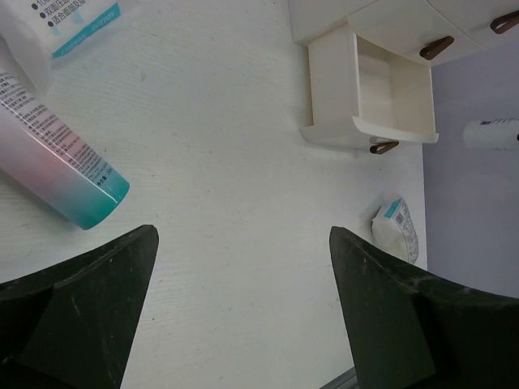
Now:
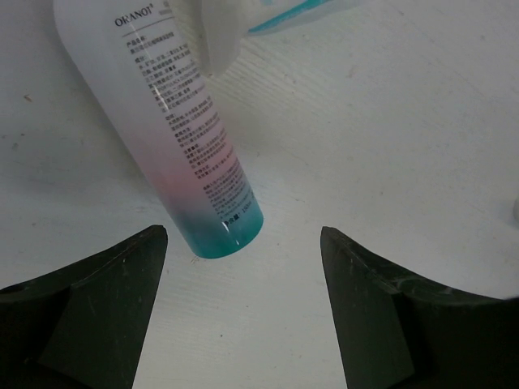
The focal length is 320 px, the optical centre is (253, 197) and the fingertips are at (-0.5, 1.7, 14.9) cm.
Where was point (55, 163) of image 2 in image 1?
out of view
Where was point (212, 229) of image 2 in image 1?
[90, 193]
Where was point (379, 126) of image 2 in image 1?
[182, 106]
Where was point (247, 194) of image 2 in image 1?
[106, 164]
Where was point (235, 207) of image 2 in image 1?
[100, 171]
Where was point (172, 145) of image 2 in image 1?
[29, 135]
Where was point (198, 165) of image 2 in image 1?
[56, 145]
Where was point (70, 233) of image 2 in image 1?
out of view
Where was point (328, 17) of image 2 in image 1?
[107, 46]
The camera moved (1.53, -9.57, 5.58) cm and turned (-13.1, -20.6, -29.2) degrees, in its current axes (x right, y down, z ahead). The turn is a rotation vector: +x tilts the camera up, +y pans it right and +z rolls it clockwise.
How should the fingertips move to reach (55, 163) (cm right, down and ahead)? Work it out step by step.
In image 1: out of view, so can't triangulate
Depth by eye ≈ 16.3 cm
Right of the camera = (x - centre x) · depth / focal length = (55 - 253) · 16.3 / 320 = -10.1 cm
Down from the camera = (y - centre y) · depth / focal length = (163 - 197) · 16.3 / 320 = -1.7 cm
Offset = (right, down, depth) - fingertips = (-10.1, -1.7, 16.3) - (-0.5, 1.7, 14.9) = (-9.6, -3.4, 1.4) cm
Between the fingers? no
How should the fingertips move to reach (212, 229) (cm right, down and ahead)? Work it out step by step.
In image 1: (90, 193)
Lens distortion: small
Corrected for the turn = (90, 193) rotated by (13.1, 20.6, 29.2) degrees = (247, 76)
Shift in y = 76 - 229 = -153 px
Pixels from centre = 76 - 197 = -121 px
Depth = (focal length · move down - pixels from centre · move ahead) / shift = (320 · (-9.57) - (-121) · 5.58) / (-153) = (-3062.4 - (-675.18)) / (-153) = -2387.22 / (-153) = 15.6 cm
Right of the camera = (x - centre x) · depth / focal length = (212 - 253) · 15.6 / 320 = -2.0 cm
Down from the camera = (y - centre y) · depth / focal length = (229 - 197) · 15.6 / 320 = 1.6 cm
Offset = (right, down, depth) - fingertips = (-2.0, 1.6, 15.6) - (-0.5, 1.7, 14.9) = (-1.5, -0.1, 0.7) cm
Between the fingers? yes
